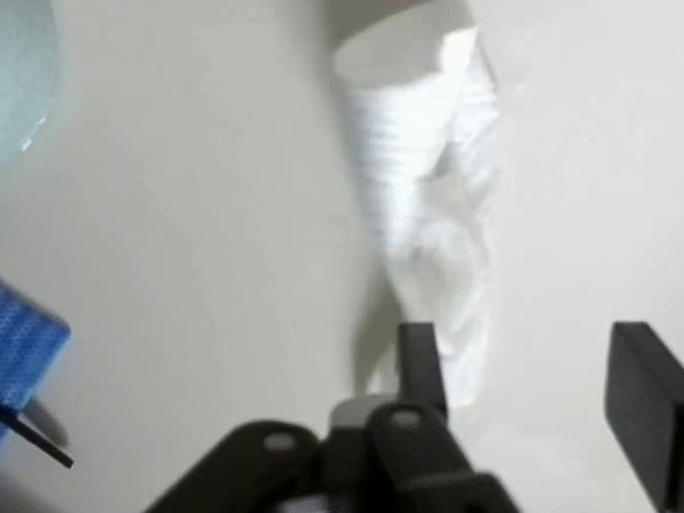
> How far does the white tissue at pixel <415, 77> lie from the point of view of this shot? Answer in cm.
Approx. 21.9 centimeters.
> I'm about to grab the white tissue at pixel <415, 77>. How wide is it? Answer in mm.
Approx. 38 millimeters.
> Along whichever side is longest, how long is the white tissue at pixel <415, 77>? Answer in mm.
Approx. 117 millimeters.
